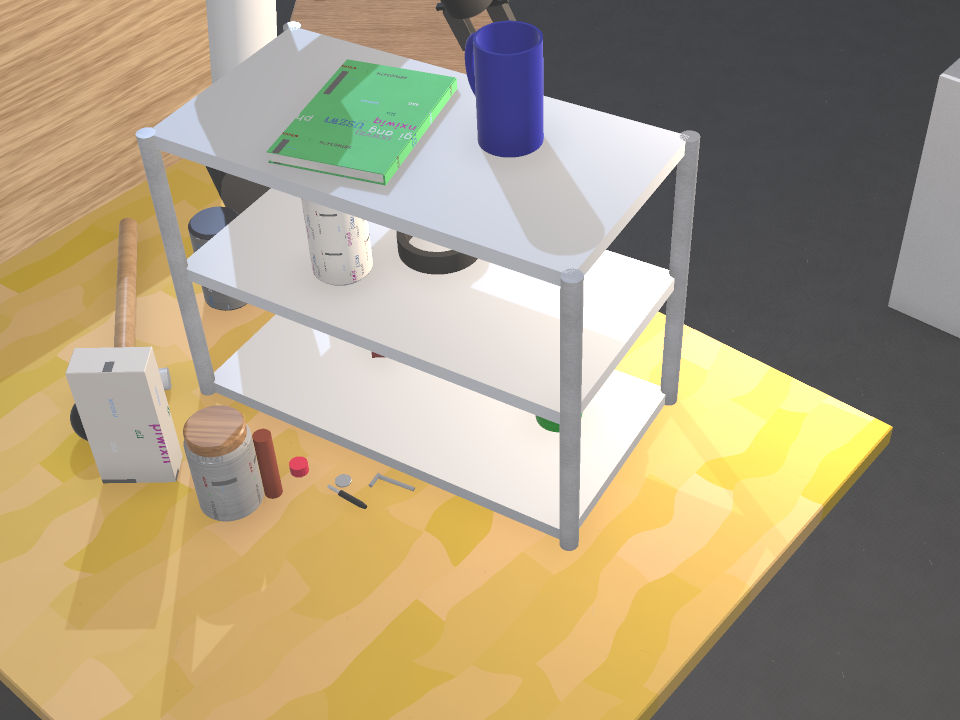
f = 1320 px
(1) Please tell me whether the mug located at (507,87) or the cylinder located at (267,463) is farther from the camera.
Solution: the cylinder
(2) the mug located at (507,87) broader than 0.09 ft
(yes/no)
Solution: yes
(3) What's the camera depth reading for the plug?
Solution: about 5 ft
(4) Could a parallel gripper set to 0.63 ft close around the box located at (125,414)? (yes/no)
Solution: yes
